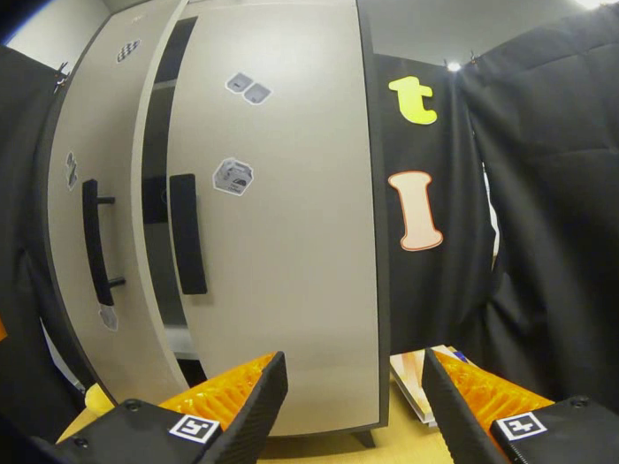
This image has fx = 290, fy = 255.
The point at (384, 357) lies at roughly 352 mm from the camera.
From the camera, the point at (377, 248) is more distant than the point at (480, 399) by 259 mm.
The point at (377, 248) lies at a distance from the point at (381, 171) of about 109 mm.
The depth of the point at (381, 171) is 327 mm.
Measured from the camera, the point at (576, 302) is 518 mm away.
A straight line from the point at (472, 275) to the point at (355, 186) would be 834 mm long.
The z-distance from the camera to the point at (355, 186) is 322 mm.
